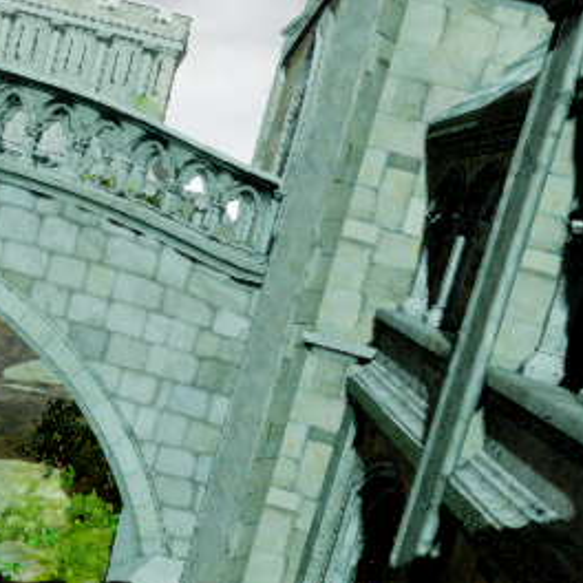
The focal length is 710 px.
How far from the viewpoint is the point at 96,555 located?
1163 centimetres

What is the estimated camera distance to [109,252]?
359 inches

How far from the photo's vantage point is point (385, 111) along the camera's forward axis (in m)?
9.18

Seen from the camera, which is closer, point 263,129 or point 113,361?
point 113,361

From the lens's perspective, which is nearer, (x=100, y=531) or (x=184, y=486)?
(x=184, y=486)

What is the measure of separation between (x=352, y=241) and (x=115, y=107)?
3530mm

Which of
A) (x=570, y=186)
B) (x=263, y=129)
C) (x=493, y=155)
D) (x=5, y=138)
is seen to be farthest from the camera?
(x=5, y=138)

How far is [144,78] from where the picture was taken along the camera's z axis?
45083mm

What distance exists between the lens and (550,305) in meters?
6.12

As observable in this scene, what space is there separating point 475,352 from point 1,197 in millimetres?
6159

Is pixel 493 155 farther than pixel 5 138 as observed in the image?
No

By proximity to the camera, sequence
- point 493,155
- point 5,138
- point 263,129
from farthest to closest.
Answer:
1. point 5,138
2. point 263,129
3. point 493,155

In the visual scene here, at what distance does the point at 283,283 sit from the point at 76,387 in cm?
314

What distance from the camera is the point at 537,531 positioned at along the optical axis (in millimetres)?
5039

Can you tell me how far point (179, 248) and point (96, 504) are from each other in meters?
6.56

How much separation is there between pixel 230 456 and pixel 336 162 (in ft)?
12.9

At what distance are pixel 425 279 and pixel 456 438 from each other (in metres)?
3.39

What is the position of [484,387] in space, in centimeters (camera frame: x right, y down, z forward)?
(147, 76, 614)

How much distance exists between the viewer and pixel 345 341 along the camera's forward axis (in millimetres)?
9374

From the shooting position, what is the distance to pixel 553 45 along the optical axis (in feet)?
20.5

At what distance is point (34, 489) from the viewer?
13.7m

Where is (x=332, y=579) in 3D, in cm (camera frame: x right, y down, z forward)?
(42, 358, 925)

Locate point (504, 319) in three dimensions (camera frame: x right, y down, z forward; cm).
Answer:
(161, 21, 609)
